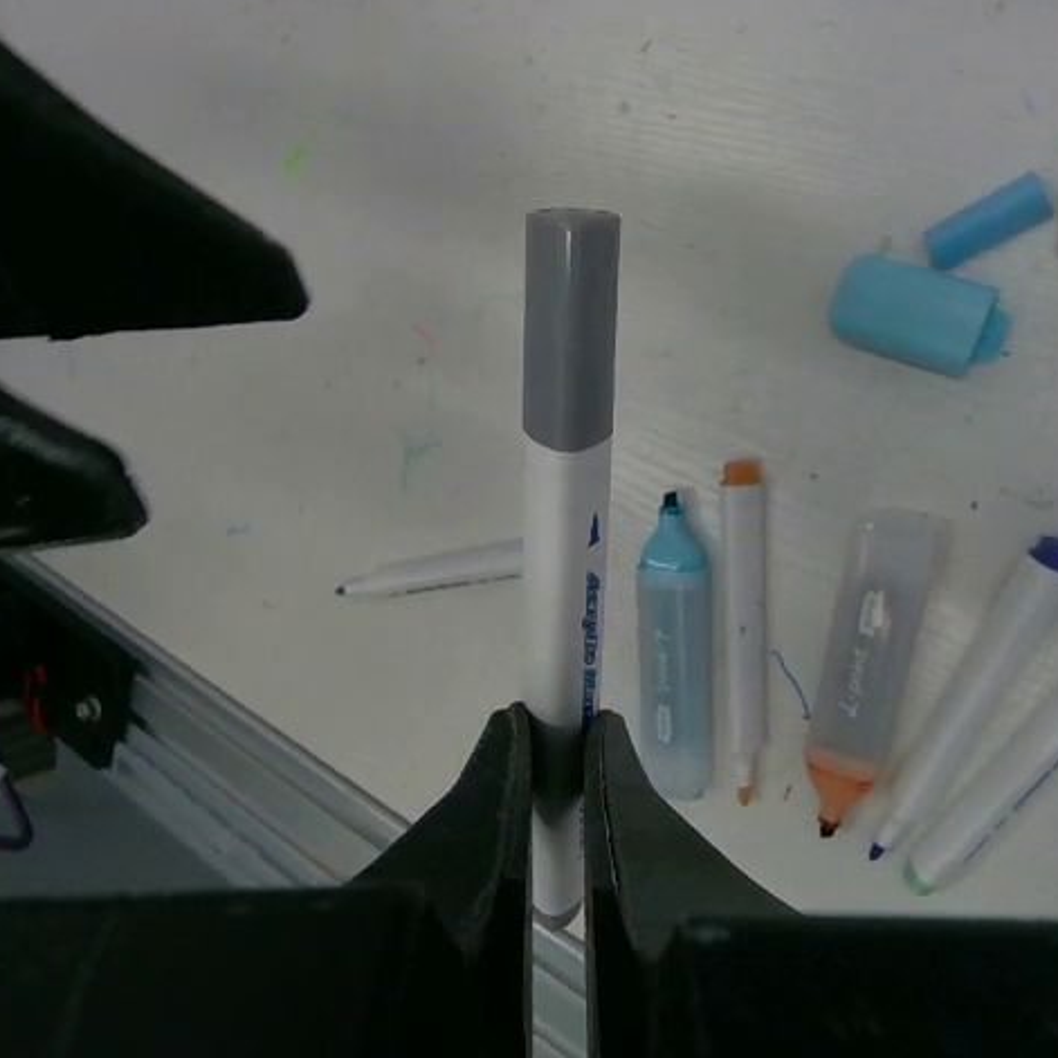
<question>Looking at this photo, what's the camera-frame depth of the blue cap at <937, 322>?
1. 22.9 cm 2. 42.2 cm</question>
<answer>1.</answer>
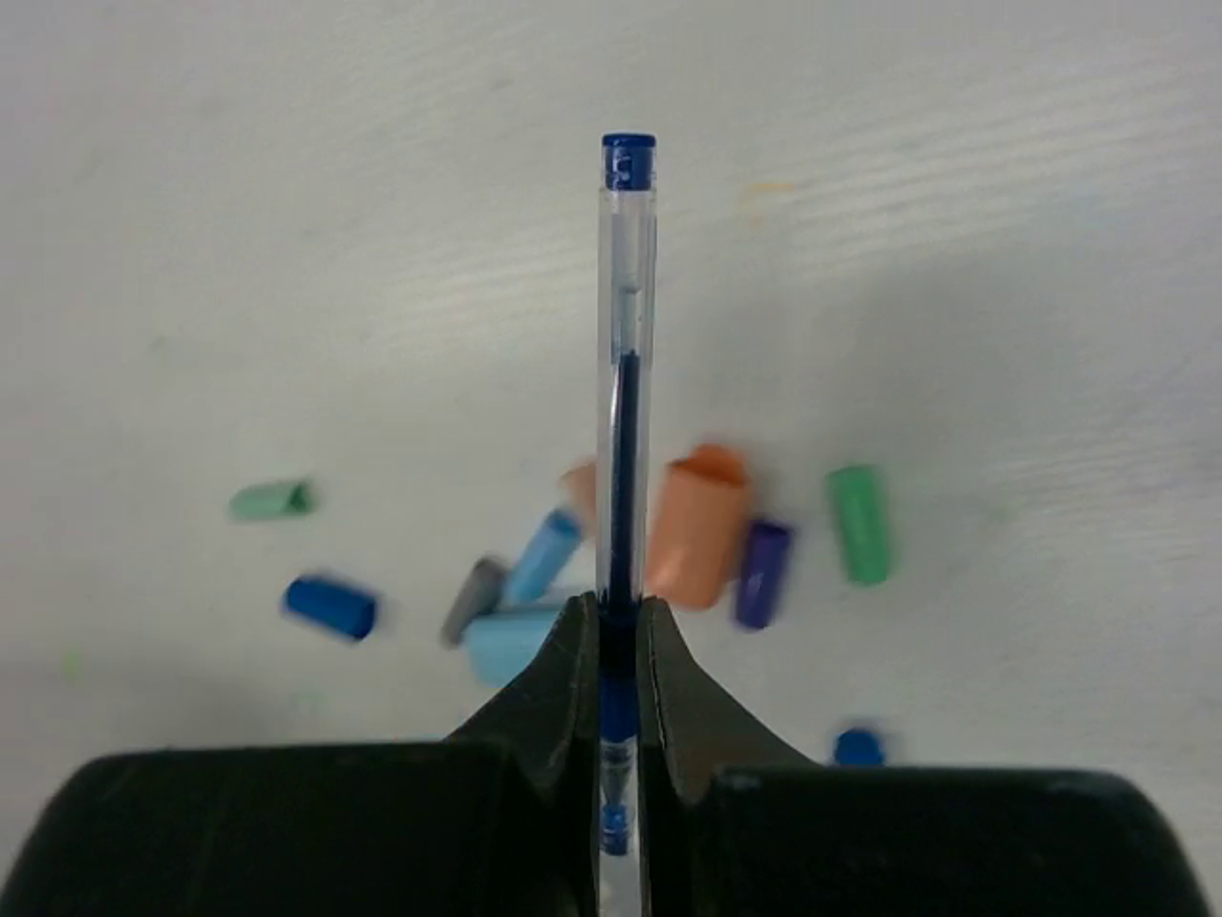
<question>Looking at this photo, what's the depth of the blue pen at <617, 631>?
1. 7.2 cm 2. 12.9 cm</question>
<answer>2.</answer>
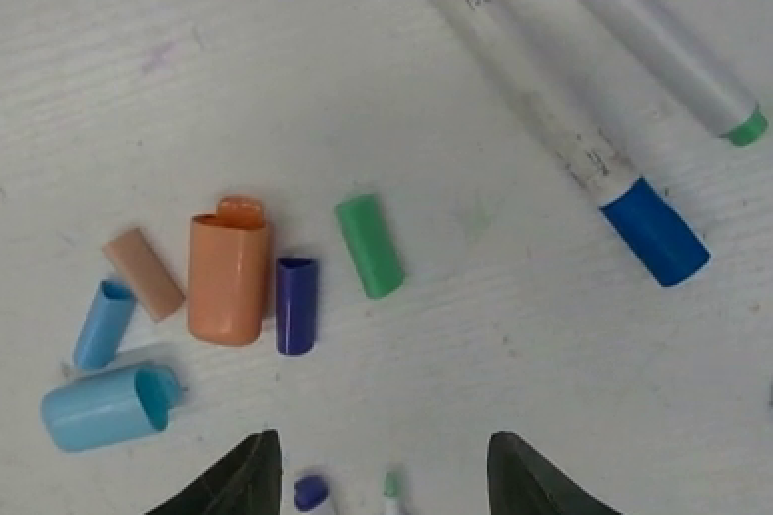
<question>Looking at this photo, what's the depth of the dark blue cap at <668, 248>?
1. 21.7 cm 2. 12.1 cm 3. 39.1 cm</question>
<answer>1.</answer>
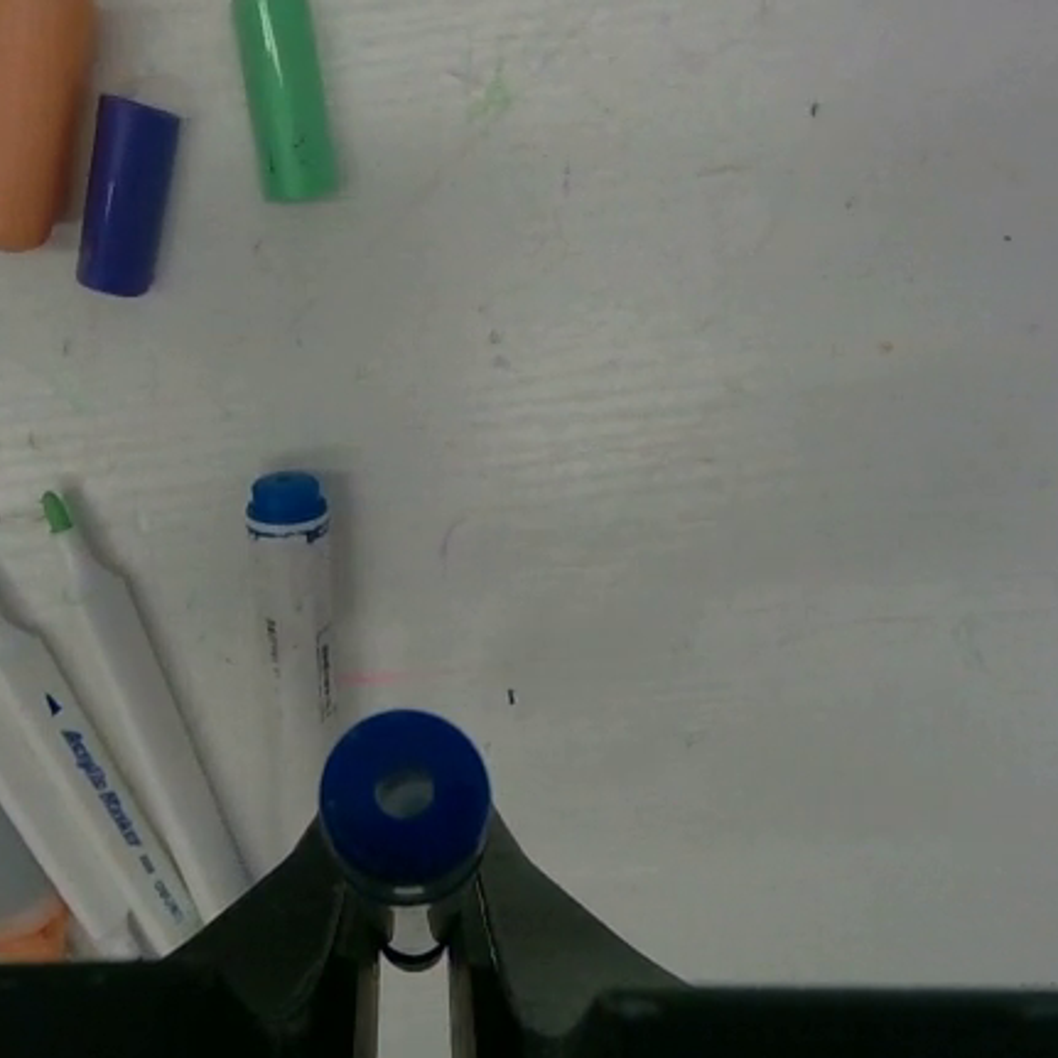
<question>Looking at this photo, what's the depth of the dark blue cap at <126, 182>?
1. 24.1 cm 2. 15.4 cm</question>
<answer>2.</answer>
